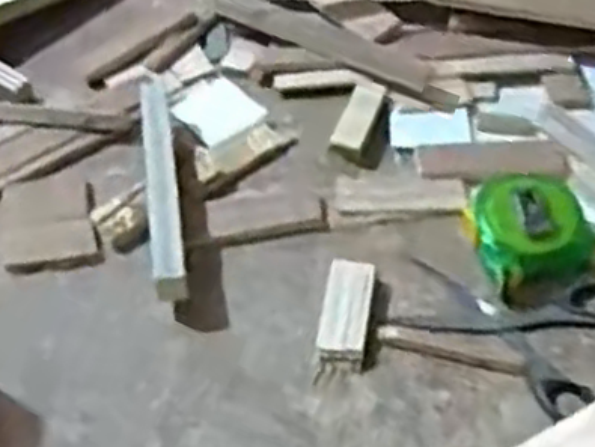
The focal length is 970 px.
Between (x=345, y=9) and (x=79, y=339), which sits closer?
(x=79, y=339)

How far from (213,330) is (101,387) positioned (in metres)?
0.074

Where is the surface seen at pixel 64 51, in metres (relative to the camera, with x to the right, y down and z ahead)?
(-0.183, -0.134, 0.747)

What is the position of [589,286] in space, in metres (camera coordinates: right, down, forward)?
(0.178, 0.038, 0.600)

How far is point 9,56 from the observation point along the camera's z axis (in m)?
0.751

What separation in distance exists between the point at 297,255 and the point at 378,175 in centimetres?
9.0

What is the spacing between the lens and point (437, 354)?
0.579 meters

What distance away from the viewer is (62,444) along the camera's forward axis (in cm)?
55.4

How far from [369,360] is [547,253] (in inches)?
5.11

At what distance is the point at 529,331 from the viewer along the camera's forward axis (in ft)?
1.930

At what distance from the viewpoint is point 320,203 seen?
649 mm

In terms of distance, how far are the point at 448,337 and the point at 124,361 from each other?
0.638 ft

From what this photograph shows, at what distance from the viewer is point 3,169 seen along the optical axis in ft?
2.184

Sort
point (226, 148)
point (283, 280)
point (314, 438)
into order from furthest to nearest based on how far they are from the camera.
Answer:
1. point (226, 148)
2. point (283, 280)
3. point (314, 438)

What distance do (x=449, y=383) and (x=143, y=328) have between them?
0.186 meters

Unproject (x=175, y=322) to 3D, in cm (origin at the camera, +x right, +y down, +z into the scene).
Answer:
(-7.5, 6.1, 59.8)

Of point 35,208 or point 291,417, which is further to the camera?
point 35,208

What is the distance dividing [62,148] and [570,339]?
36.1 centimetres

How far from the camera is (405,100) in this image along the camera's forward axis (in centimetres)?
70.2

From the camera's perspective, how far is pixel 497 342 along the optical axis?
583mm

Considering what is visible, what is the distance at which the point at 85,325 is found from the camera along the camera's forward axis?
23.89 inches

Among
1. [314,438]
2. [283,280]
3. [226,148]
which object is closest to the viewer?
[314,438]
